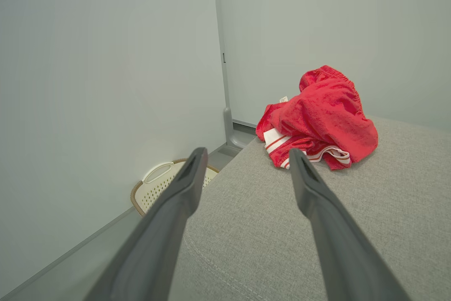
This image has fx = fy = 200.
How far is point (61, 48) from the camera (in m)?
0.391
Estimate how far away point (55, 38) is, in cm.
37.8
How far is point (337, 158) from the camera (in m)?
0.316
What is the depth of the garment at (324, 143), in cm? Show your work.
Actual size ≈ 13.5 cm
Endpoints: (297, 96), (339, 169)
Apparent size = √((339 − 297)² + (169 − 96)²) = 84 px
Distance from the camera = focal length × actual size ÷ apparent size = 200 × 13.5 ÷ 84 = 32.1 cm
